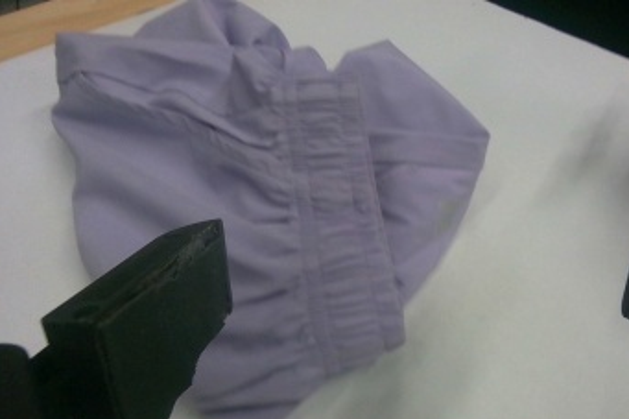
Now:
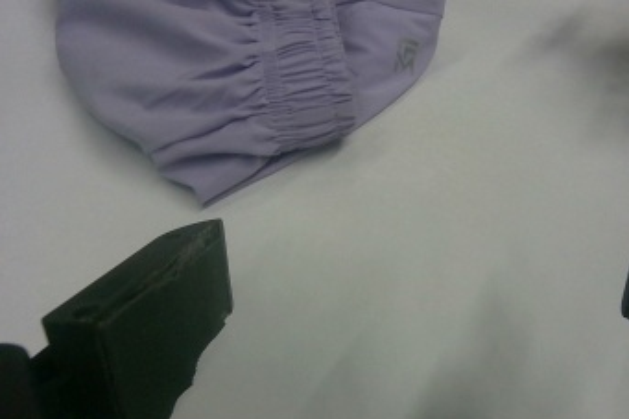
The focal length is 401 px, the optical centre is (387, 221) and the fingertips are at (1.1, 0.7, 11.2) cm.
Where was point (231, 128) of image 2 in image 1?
[276, 375]
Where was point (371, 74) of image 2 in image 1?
[411, 246]
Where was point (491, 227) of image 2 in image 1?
out of view
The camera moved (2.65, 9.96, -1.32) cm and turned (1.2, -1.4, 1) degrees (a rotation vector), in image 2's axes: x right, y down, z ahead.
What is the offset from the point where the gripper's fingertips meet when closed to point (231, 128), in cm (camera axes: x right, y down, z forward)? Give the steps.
Same point in image 1: (276, 375)
Lens distortion: small
Corrected for the turn = (276, 375) rotated by (-1.2, 1.4, -1) degrees = (288, 386)
Shift in y = 386 - 128 = 258 px
Pixels from centre = 386 - 221 = 165 px
Depth = (focal length * move down - pixels from centre * move ahead) / shift = (401 * 9.96 - 165 * (-1.32)) / 258 = (3993.96 - (-217.8)) / 258 = 4211.76 / 258 = 16.3 cm
Right of the camera = (x - centre x) * depth / focal length = (231 - 387) * 16.3 / 401 = -6.3 cm
Down from the camera = (y - centre y) * depth / focal length = (128 - 221) * 16.3 / 401 = -3.8 cm
From the fingertips = (right, down, depth) - fingertips = (-6.3, -3.8, 16.3) - (1.1, 0.7, 11.2) = (-7.4, -4.5, 5.1) cm
Would the fingertips close on that exact spot? no
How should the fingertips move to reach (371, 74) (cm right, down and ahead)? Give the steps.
Same point in image 1: (411, 246)
Lens distortion: small
Corrected for the turn = (411, 246) rotated by (-1.2, 1.4, -1) degrees = (421, 254)
Shift in y = 254 - 74 = 180 px
Pixels from centre = 254 - 221 = 33 px
Depth = (focal length * move down - pixels from centre * move ahead) / shift = (401 * 9.96 - 33 * (-1.32)) / 180 = (3993.96 - (-43.56)) / 180 = 4037.52 / 180 = 22.4 cm
Right of the camera = (x - centre x) * depth / focal length = (371 - 387) * 22.4 / 401 = -0.9 cm
Down from the camera = (y - centre y) * depth / focal length = (74 - 221) * 22.4 / 401 = -8.2 cm
From the fingertips = (right, down, depth) - fingertips = (-0.9, -8.2, 22.4) - (1.1, 0.7, 11.2) = (-2.0, -8.9, 11.2) cm
Would the fingertips close on that exact spot? no
